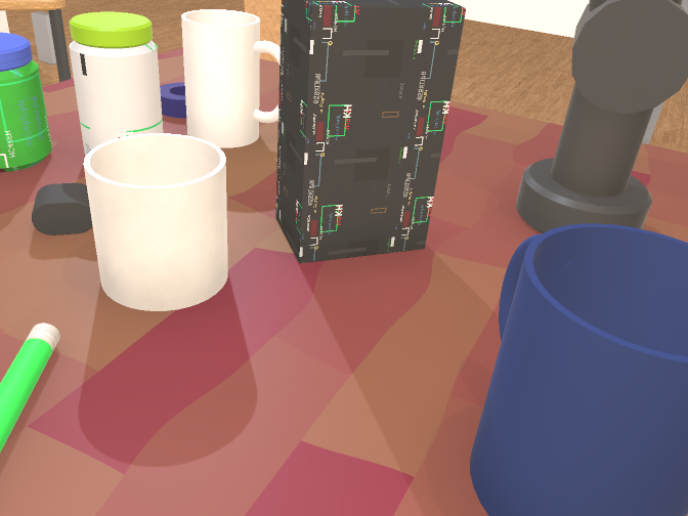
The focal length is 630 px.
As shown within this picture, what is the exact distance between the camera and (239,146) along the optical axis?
1.934ft

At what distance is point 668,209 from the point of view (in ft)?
1.797

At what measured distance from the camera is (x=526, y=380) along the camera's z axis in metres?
0.232

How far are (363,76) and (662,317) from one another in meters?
0.207

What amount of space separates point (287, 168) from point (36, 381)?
0.671 ft

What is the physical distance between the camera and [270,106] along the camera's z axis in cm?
69.2

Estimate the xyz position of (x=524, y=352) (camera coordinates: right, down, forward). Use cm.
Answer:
(6.6, 3.4, 23.1)

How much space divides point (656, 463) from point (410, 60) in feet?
0.836

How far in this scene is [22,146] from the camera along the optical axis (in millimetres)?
500

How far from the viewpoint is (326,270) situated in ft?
1.383

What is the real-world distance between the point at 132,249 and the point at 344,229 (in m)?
0.140

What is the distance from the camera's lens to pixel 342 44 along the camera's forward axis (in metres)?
0.356

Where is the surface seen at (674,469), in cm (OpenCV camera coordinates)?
(11.3, 7.2, 21.7)

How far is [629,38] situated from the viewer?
1.331 ft

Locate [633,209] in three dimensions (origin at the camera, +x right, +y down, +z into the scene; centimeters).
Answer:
(21.2, -3.6, 46.4)

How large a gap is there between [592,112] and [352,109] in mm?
185

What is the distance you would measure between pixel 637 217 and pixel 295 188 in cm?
25.5

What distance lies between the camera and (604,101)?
42.9 centimetres
